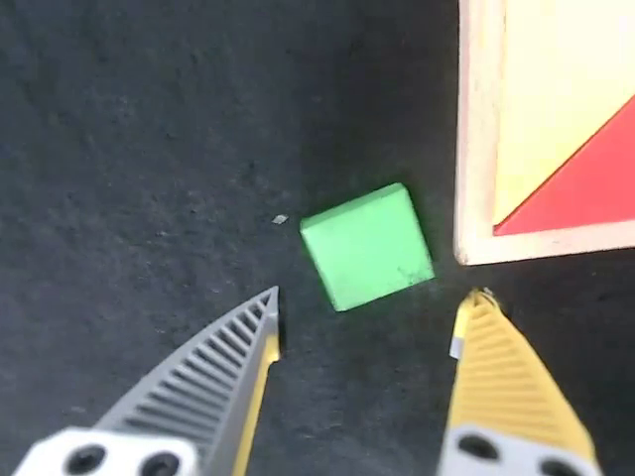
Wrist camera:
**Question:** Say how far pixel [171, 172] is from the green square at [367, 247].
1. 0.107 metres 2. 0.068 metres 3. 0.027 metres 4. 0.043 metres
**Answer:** 2. 0.068 metres

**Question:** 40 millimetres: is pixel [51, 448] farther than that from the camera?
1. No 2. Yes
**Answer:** 2. Yes

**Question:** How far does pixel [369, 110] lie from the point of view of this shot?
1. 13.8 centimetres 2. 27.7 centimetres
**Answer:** 1. 13.8 centimetres

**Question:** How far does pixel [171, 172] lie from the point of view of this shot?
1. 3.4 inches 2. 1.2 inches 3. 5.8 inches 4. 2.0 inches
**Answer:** 3. 5.8 inches

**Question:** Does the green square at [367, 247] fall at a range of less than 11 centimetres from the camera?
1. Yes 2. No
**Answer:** 2. No

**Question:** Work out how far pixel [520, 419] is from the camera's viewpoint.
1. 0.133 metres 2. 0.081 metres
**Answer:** 2. 0.081 metres

